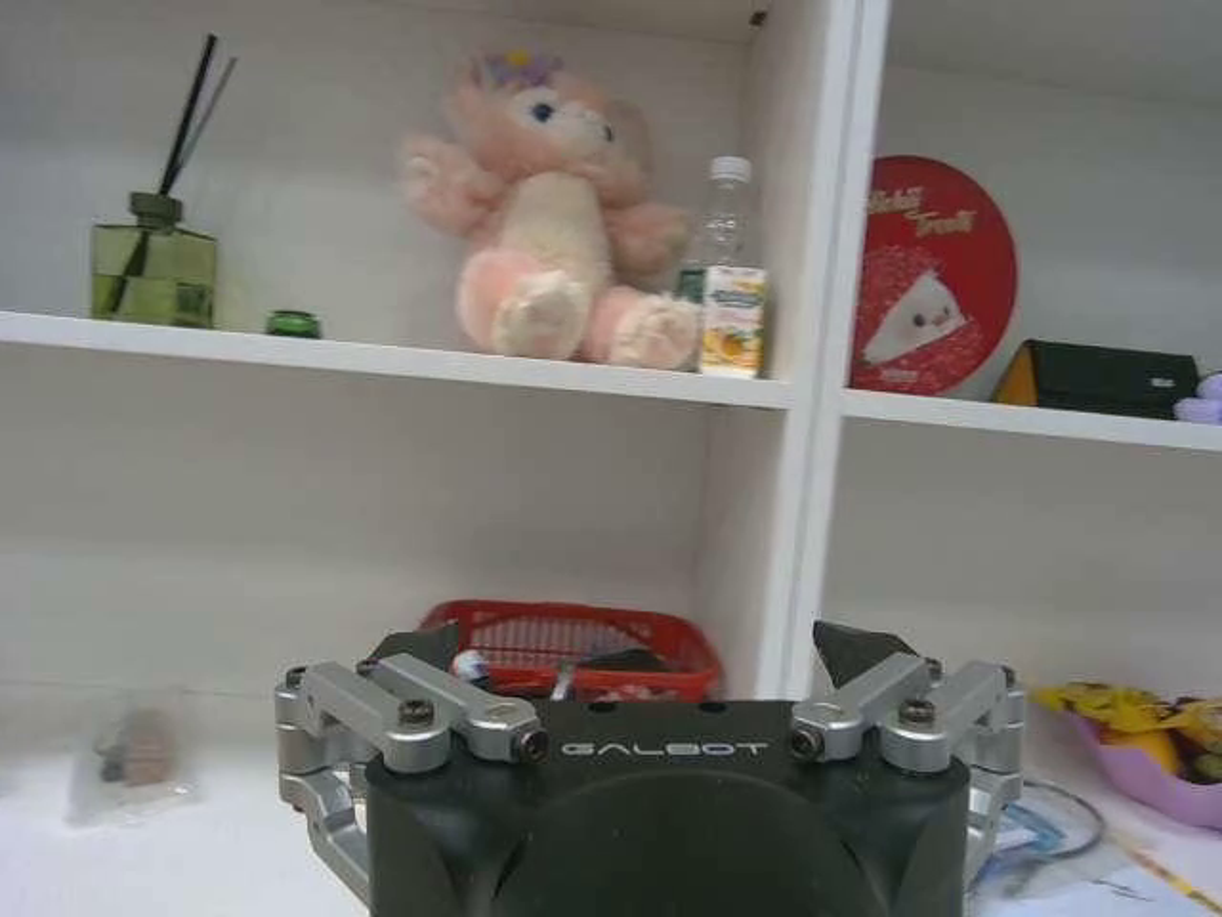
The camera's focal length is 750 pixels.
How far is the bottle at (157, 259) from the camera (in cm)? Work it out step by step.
Actual size ≈ 10.0 cm
Edge pixels: (93, 257), (215, 262)
Size in the image = √((215 - 93)² + (262 - 257)²) = 122 px
Depth = focal length × actual size / size in the image = 750 × 10.0 / 122 = 61.5 cm
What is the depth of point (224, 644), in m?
0.730
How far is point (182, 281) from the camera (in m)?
0.629
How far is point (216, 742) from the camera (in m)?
0.644
